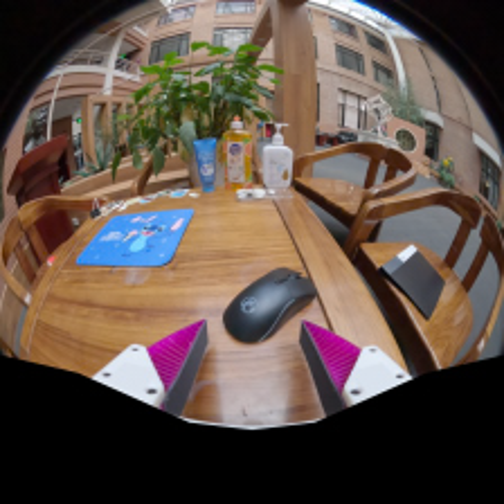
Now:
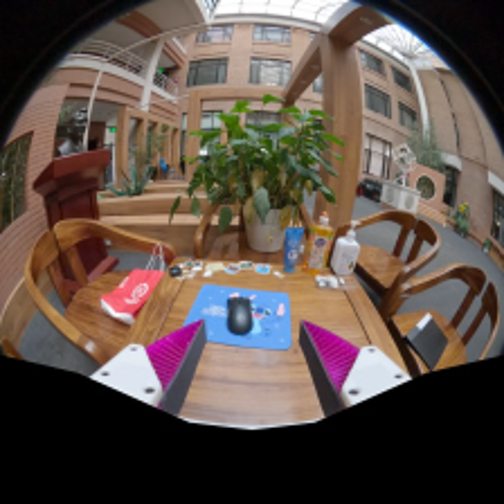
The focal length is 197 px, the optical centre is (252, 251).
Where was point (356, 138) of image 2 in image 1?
[310, 76]
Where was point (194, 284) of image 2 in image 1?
[105, 219]
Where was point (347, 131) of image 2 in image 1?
[299, 70]
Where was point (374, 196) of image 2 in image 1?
hidden
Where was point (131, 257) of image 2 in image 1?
hidden
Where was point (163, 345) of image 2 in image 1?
on the gripper
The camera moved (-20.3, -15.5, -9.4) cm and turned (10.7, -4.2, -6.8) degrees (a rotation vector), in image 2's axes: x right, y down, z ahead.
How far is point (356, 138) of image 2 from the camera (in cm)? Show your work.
Match in image 1: (310, 76)
Lens distortion: too large to triangulate
Estimated depth ≈ 134.6 cm
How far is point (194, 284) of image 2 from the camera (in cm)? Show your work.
Match in image 1: (105, 219)
Lens distortion: too large to triangulate
Estimated depth ≈ 58.4 cm
